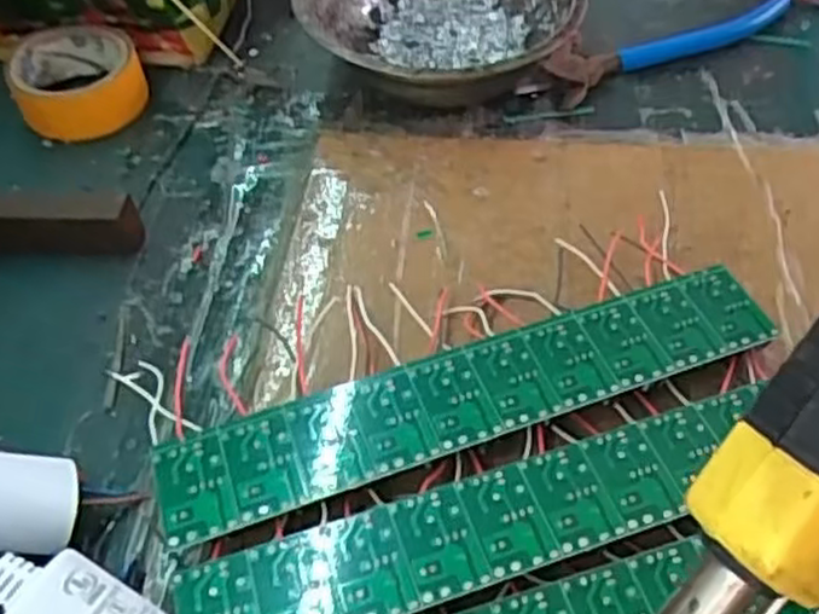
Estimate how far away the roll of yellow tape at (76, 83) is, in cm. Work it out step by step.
Edges: (5, 82), (148, 82)
True size ~ 6.3 cm
Apparent size = 148 - 5 = 143 px
Focal length ~ 890 px
Depth = focal length * true size / apparent size = 890 * 6.3 / 143 = 39.2 cm
